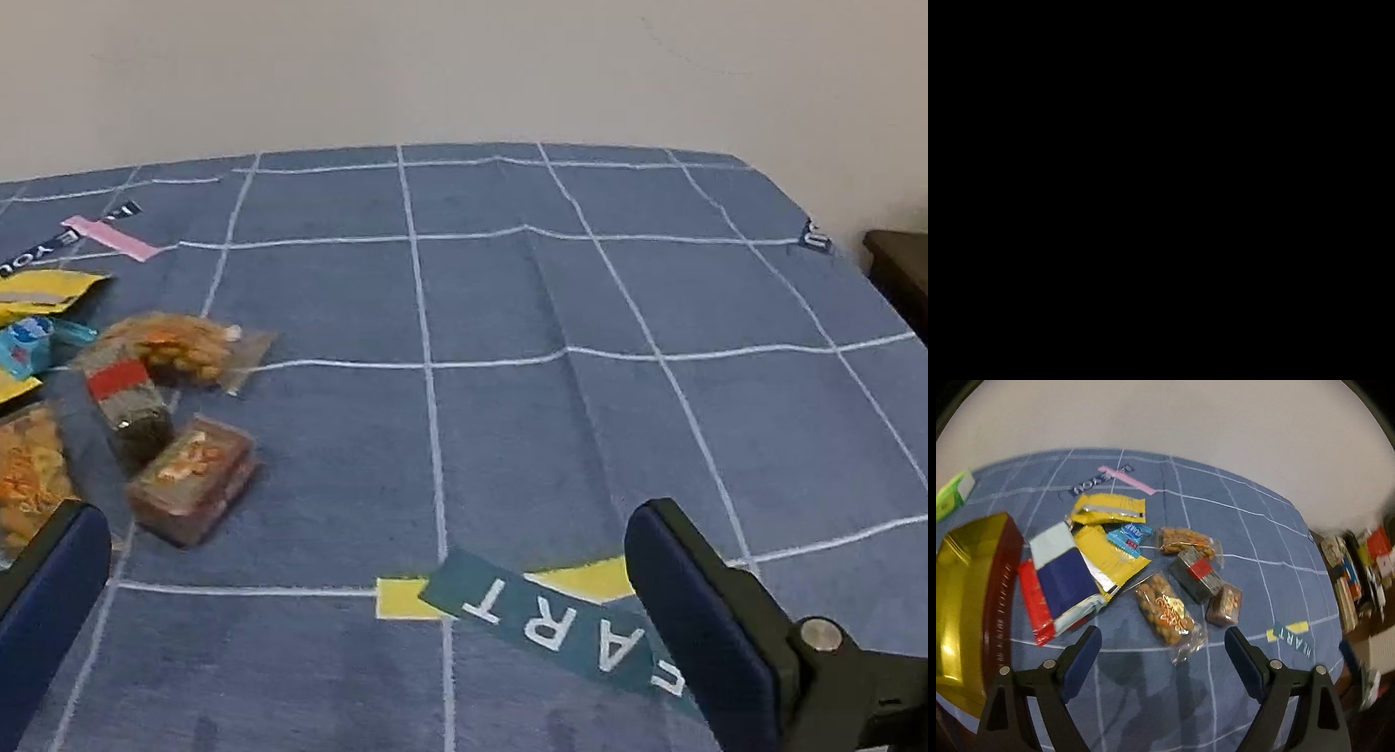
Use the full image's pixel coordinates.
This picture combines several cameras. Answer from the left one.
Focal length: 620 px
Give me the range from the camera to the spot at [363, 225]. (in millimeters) 413 mm
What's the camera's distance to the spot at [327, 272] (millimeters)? 368 mm
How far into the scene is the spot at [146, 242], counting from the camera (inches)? 15.4 in
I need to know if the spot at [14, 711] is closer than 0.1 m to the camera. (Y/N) Y
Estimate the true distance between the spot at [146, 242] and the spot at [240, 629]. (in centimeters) 30.6 cm
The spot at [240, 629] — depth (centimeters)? 19.7 cm
